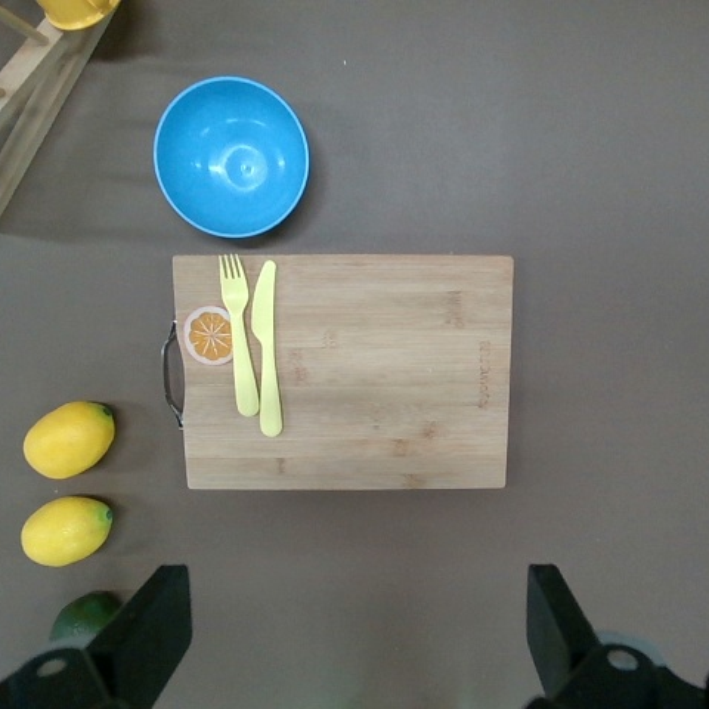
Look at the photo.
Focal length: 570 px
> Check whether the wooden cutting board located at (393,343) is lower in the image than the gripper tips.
No.
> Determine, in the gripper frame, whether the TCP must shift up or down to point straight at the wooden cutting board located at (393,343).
Move the gripper up.
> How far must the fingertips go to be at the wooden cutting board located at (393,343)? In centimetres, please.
It's 40.6 centimetres.
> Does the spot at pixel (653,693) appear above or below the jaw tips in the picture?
The spot at pixel (653,693) appears below the jaw tips in the picture.
